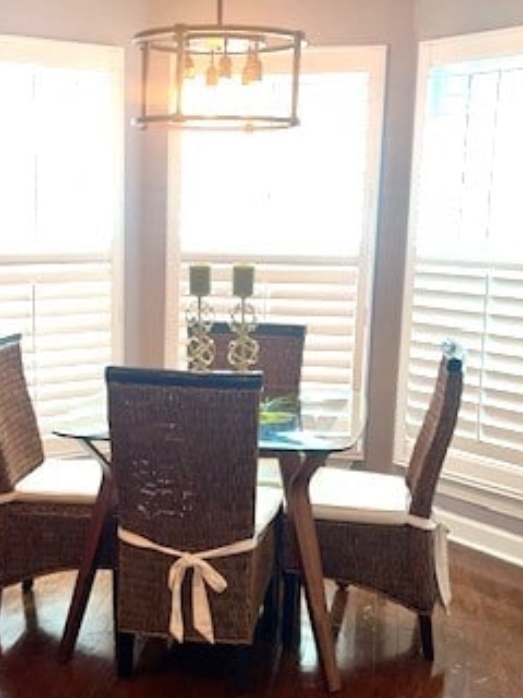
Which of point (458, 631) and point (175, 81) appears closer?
point (175, 81)

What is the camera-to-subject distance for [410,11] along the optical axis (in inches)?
185

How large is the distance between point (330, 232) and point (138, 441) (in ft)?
7.05

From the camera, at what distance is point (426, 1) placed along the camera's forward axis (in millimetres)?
4653

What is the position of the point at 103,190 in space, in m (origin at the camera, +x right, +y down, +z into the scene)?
(-0.73, -0.73, 4.83)

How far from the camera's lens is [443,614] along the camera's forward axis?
3862 mm

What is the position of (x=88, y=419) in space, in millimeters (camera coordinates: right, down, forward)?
(-583, 238, 3482)

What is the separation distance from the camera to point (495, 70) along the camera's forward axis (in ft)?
14.4

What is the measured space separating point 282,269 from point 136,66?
45.1 inches

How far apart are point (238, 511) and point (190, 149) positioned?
2379mm

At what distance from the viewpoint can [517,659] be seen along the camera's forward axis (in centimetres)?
351

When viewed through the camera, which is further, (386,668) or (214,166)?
(214,166)

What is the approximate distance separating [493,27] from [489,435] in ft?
5.40

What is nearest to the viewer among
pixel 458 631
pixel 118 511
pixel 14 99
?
pixel 118 511

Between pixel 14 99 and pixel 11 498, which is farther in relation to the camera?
pixel 14 99

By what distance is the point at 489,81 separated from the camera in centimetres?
441

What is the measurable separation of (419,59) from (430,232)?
28.8 inches

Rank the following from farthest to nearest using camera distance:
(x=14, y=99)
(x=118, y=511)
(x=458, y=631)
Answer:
(x=14, y=99)
(x=458, y=631)
(x=118, y=511)

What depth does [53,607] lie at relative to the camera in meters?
3.78

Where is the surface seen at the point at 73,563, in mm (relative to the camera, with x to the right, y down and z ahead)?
(-637, 727, 3469)

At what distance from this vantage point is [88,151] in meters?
4.77

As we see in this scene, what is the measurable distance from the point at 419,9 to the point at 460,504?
215cm

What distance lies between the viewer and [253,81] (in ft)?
10.2
